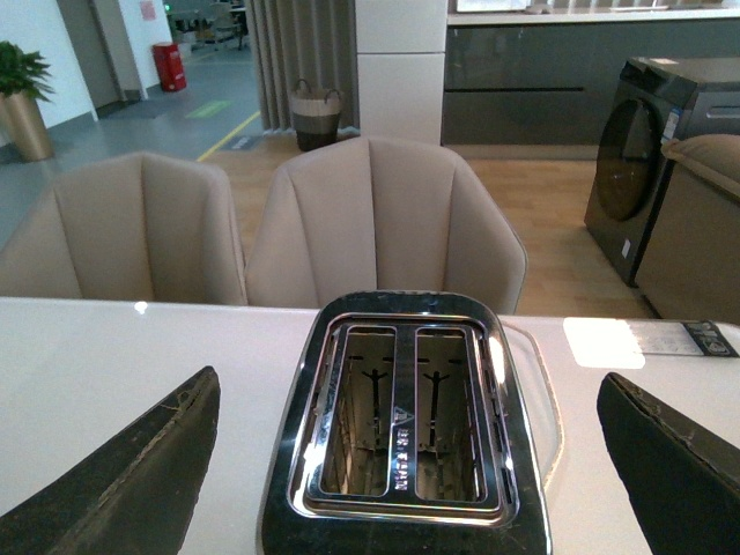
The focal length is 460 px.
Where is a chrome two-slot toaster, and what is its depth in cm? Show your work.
Pixel: (405, 453)
Endpoints: (282, 423), (528, 423)
Size in pixels = 528 - 282 = 246 px
Physical size ≈ 15.2 cm
Depth = focal length · physical size / size in pixels = 460 · 15.2 / 246 = 28.4 cm
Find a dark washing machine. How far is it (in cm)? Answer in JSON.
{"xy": [689, 110], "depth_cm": 169.1}
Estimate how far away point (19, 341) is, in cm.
66.5
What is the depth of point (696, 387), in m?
0.562
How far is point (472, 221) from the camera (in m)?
0.846
